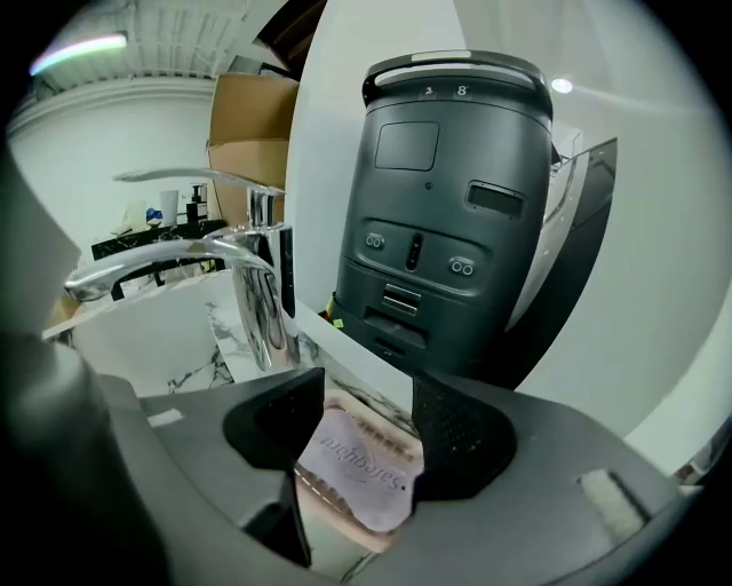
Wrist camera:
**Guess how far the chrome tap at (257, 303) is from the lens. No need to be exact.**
11 cm

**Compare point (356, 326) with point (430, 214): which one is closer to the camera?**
point (430, 214)

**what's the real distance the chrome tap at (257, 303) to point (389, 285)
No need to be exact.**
39 cm

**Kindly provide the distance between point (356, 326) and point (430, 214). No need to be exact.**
43 cm

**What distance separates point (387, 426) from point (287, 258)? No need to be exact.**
15 cm

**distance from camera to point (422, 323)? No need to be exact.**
45 cm

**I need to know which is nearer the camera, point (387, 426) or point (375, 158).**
point (387, 426)

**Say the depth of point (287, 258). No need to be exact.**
11 cm

